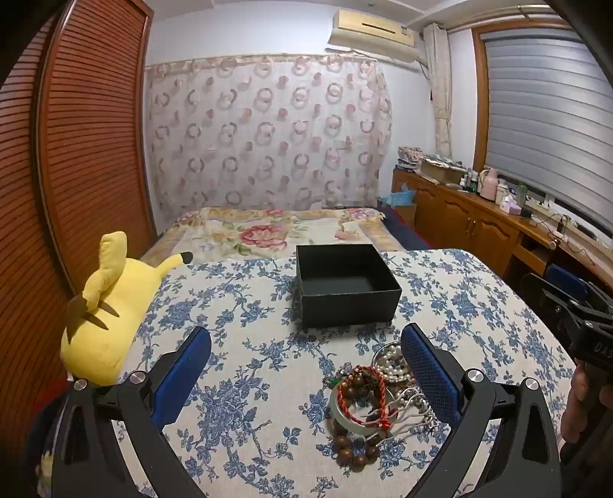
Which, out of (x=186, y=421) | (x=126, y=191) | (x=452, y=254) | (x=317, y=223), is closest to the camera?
(x=186, y=421)

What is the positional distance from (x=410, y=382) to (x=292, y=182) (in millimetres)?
2104

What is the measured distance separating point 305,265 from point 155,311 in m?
0.26

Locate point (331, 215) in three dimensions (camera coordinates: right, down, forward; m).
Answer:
(0.158, -0.285, 1.477)

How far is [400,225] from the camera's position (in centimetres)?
136.2

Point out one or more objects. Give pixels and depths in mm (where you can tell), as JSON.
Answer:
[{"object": "wooden bead bracelet", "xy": [354, 448]}, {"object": "blue-flowered tablecloth", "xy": [245, 383], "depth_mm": 224}, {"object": "black box", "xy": [347, 287]}, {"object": "pale bangle", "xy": [337, 412]}, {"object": "yellow Pikachu plush", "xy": [104, 307]}, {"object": "red cord bracelet", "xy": [368, 395]}]

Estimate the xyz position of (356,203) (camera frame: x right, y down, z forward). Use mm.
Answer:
(503, -577, 2299)

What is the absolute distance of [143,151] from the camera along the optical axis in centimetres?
95.5

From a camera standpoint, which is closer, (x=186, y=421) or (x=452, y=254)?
(x=186, y=421)

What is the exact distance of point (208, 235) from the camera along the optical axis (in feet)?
3.83

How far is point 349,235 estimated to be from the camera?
4.080 ft

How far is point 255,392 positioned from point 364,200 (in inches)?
90.26

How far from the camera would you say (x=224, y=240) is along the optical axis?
1144 mm

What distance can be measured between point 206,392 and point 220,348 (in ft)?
0.21

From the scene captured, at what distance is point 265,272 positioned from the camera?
41.1 cm

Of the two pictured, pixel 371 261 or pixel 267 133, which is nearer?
pixel 371 261

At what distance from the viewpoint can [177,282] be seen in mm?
375

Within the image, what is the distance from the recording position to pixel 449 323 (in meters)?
0.30
